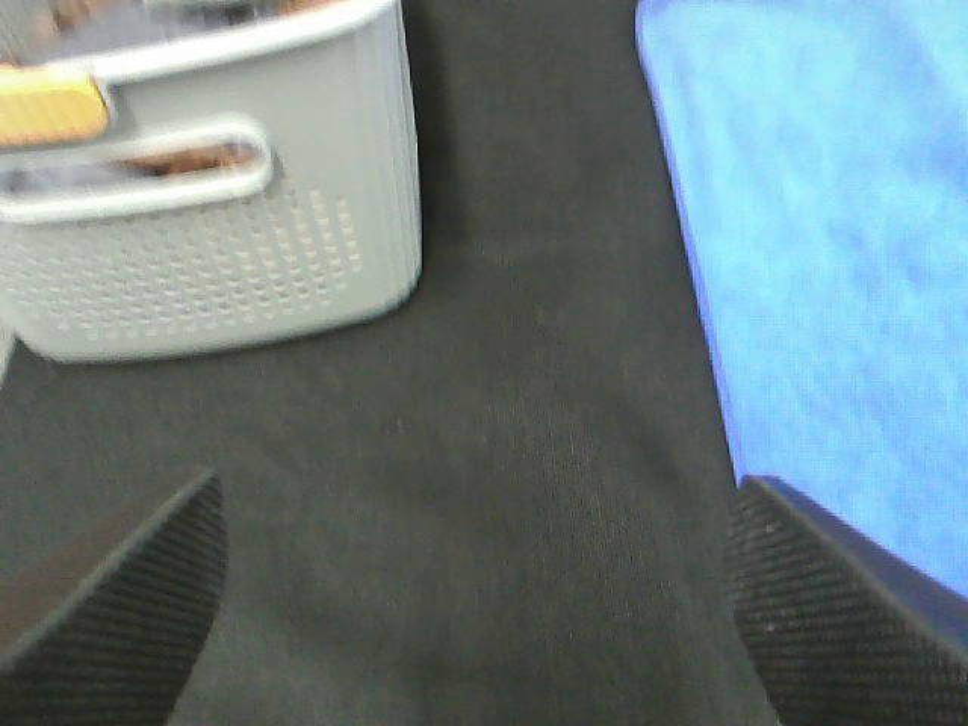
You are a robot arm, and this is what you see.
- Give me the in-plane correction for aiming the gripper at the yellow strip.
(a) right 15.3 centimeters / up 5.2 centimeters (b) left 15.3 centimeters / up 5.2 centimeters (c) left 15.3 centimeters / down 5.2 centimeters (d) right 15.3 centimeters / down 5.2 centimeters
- b
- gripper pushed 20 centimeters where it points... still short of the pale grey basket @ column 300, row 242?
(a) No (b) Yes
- b
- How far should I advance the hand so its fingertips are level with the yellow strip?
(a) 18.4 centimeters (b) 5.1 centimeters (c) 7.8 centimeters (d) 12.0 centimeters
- a
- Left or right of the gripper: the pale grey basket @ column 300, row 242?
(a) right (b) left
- b
